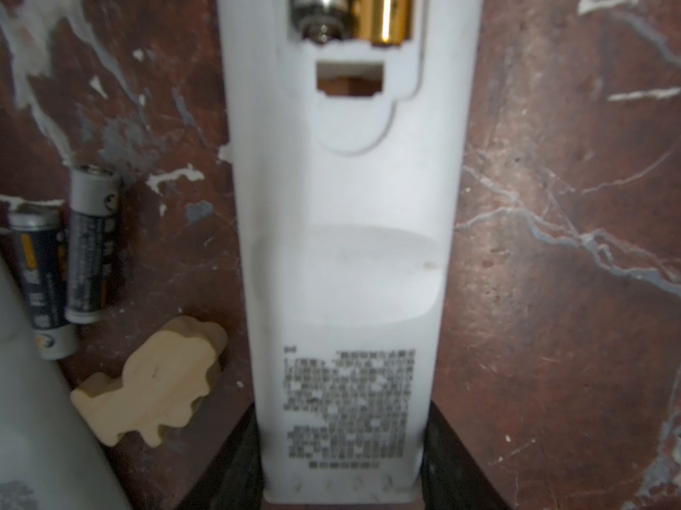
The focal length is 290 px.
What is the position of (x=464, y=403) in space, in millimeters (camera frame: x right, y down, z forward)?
(41, 46, 95)

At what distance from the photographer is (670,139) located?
68 mm

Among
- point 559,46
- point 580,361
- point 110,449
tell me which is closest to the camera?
point 559,46

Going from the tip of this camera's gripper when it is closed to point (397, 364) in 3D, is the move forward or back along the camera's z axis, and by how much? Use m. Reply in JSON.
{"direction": "back", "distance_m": 0.023}

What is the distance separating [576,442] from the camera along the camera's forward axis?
0.10m

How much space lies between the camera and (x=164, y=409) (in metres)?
0.09

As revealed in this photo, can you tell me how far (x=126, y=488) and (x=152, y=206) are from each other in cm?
11.3

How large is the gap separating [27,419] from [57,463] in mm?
18

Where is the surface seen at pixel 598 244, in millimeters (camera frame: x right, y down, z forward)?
(70, -3, 76)

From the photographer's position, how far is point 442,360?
9.0 cm

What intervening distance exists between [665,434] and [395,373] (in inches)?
3.92

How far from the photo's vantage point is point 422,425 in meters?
0.08

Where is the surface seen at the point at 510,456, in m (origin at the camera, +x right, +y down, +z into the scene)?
(0.060, 0.066, 0.100)

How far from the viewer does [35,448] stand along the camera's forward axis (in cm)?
9.0

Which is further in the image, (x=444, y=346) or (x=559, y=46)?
(x=444, y=346)

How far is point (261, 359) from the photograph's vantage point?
0.07m

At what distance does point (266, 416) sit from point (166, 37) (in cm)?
9.3

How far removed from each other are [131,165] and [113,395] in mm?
68

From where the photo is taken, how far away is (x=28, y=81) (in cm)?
7.4

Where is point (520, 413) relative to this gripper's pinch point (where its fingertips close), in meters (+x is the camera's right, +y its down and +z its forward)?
(0.059, -0.001, 0.000)

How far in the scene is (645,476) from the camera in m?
0.10

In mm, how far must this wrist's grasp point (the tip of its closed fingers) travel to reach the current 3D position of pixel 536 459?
70

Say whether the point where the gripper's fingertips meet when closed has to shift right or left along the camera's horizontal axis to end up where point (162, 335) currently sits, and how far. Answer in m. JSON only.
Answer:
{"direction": "left", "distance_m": 0.053}

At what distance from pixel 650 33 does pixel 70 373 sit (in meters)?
0.19

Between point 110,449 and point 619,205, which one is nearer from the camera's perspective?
point 619,205

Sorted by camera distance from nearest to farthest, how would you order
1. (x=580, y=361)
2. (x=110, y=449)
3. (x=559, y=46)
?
(x=559, y=46) → (x=580, y=361) → (x=110, y=449)
